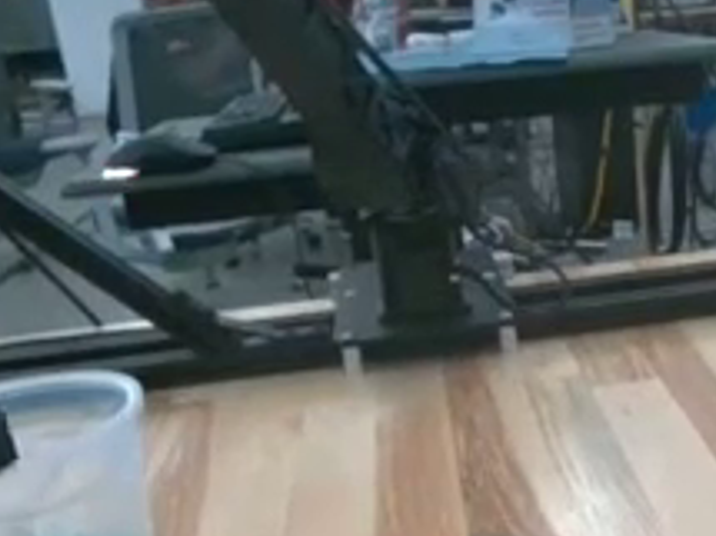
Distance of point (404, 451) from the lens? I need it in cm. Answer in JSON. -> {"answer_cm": 60.4}
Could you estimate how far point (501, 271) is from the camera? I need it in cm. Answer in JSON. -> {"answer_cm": 80.1}
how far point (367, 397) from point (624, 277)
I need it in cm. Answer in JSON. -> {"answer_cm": 24.8}
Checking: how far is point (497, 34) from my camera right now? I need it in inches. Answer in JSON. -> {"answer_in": 57.9}
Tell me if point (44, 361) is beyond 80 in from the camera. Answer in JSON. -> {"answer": false}
